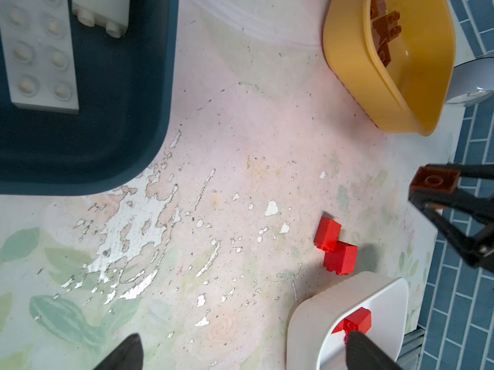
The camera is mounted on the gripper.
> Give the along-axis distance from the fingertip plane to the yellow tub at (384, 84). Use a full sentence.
Only counting the approach direction, the yellow tub is forward of the fingertip plane by 24.0 cm.
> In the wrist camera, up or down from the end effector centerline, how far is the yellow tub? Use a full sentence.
Looking through the wrist camera, the vertical separation between the gripper's forward line and the yellow tub is 8.3 cm up.
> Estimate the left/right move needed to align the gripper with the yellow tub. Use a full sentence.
Centering the tool tip on the yellow tub calls for a sideways translation of 16.4 cm to the right.
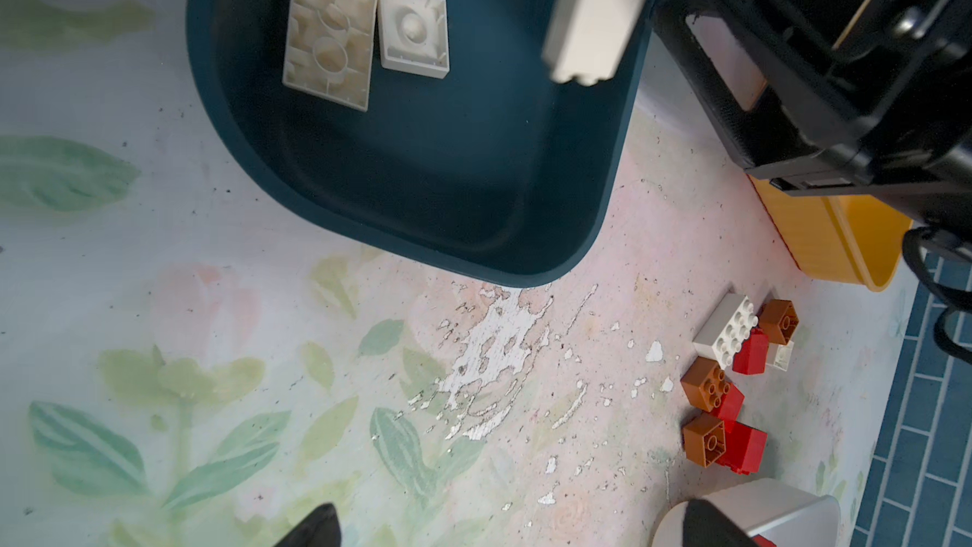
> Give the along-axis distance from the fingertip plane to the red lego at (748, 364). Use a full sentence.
Only counting the approach direction, the red lego at (748, 364) is forward of the fingertip plane by 23.0 cm.
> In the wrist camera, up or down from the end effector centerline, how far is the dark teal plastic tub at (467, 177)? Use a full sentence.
Looking through the wrist camera, the vertical separation between the gripper's forward line and the dark teal plastic tub is 5.1 cm up.
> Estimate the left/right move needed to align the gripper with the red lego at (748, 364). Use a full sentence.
Centering the tool tip on the red lego at (748, 364) calls for a sideways translation of 23.2 cm to the right.
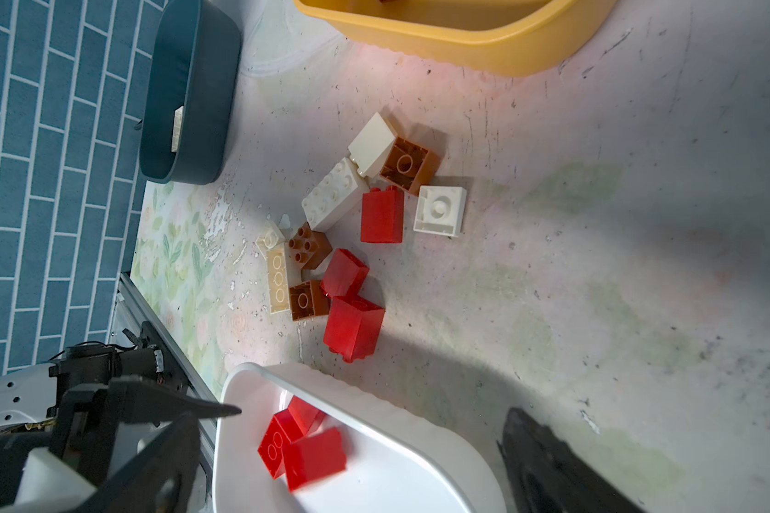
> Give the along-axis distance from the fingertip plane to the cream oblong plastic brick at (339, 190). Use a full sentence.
Only counting the approach direction, the cream oblong plastic brick at (339, 190) is forward of the fingertip plane by 20.9 cm.
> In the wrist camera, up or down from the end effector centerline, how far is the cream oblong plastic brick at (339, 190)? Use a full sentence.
Looking through the wrist camera, the vertical separation between the gripper's forward line and the cream oblong plastic brick at (339, 190) is 0.4 cm up.
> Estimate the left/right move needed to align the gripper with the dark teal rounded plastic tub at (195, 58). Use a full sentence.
Centering the tool tip on the dark teal rounded plastic tub at (195, 58) calls for a sideways translation of 18.4 cm to the left.
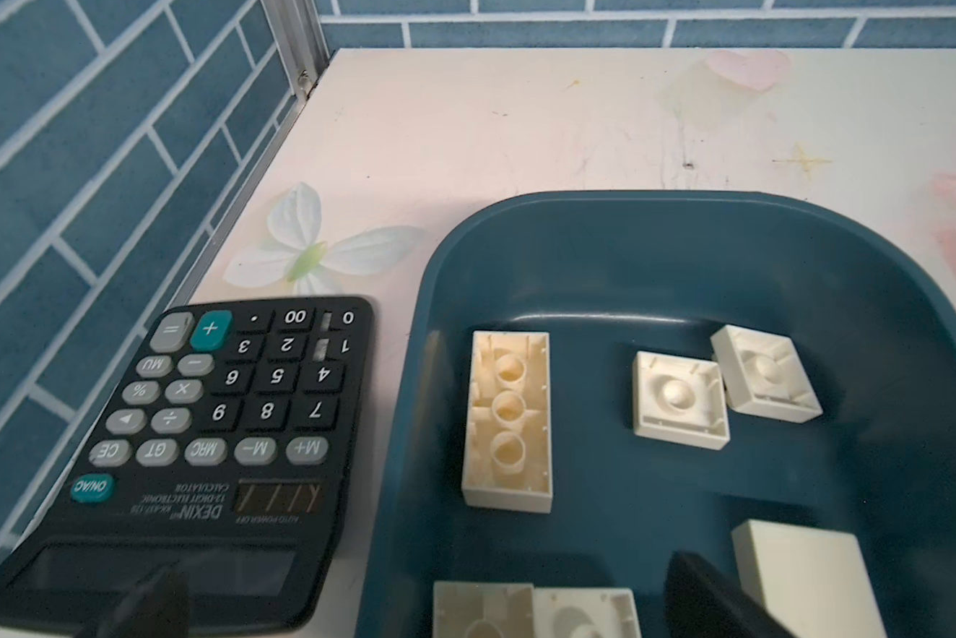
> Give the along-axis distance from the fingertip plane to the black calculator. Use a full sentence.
Only counting the approach direction, the black calculator is forward of the fingertip plane by 7.2 cm.
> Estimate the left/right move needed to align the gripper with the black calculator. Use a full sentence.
Centering the tool tip on the black calculator calls for a sideways translation of 8.5 cm to the left.
